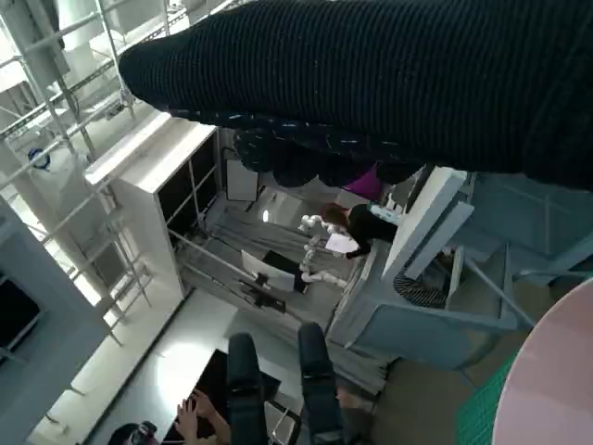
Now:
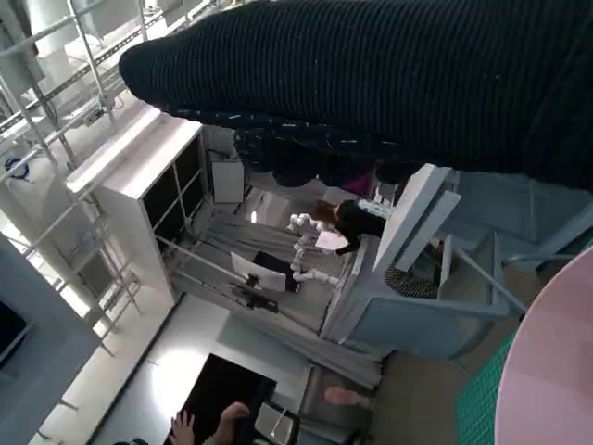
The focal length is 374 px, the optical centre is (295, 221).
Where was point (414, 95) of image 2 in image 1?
on the gripper
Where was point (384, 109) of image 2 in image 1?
on the gripper
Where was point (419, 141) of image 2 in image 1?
on the gripper
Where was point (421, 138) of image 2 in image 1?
on the gripper
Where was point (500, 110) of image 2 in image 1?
on the gripper
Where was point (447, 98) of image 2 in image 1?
on the gripper
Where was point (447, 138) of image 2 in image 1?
on the gripper
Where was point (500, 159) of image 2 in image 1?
on the gripper
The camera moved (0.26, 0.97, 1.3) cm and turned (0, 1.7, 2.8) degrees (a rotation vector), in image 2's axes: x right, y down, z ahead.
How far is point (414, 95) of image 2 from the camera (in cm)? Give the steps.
Match in image 1: it moves with the camera, so can't triangulate
Depth by eye ≈ 6.5 cm
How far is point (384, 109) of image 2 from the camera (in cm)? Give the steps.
Match in image 1: it moves with the camera, so can't triangulate
Depth by eye ≈ 6.8 cm
